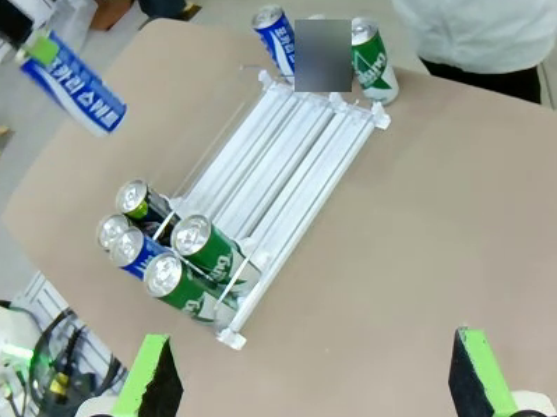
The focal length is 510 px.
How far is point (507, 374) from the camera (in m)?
0.490
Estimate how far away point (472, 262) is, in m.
0.569
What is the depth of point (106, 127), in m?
0.511
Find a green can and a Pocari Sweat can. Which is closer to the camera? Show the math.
Green can: pixel (196, 239), depth ~ 54.2 cm
Pocari Sweat can: pixel (53, 66), depth ~ 42.7 cm
Depths: 42.7 < 54.2
Closer to the camera: Pocari Sweat can
